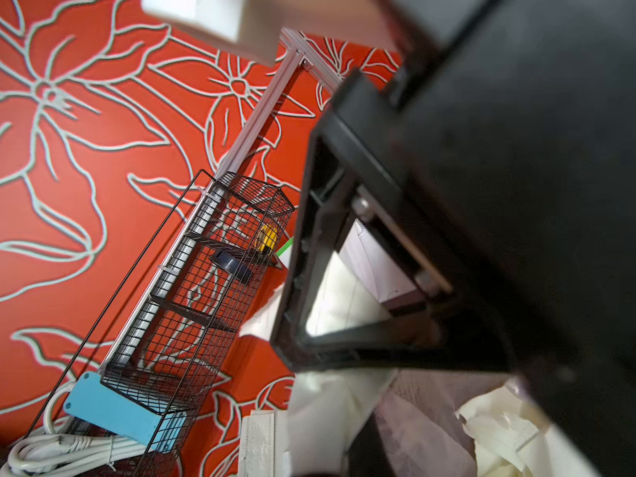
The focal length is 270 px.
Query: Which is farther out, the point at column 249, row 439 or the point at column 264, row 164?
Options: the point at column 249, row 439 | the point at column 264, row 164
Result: the point at column 264, row 164
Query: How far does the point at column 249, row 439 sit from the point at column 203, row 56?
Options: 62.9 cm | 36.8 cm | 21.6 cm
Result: 62.9 cm
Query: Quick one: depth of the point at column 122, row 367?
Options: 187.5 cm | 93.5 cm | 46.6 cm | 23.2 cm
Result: 46.6 cm
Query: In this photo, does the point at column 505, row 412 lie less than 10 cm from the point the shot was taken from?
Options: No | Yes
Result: No
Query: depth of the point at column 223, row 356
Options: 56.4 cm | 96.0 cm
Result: 56.4 cm
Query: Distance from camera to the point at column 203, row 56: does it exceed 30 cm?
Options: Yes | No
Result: Yes
